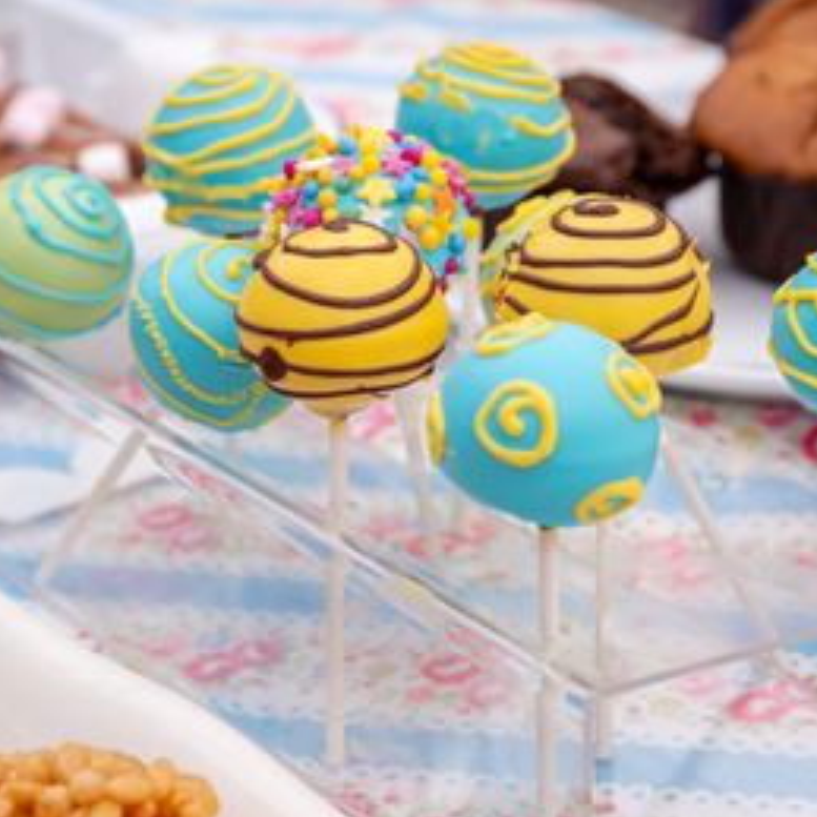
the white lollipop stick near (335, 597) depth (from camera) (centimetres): 77.1
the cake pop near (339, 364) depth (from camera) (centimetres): 72.5
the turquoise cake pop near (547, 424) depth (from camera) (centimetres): 69.5
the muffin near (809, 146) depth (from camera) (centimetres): 94.2
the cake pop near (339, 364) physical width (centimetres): 3.8
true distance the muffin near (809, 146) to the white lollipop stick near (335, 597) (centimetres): 23.5
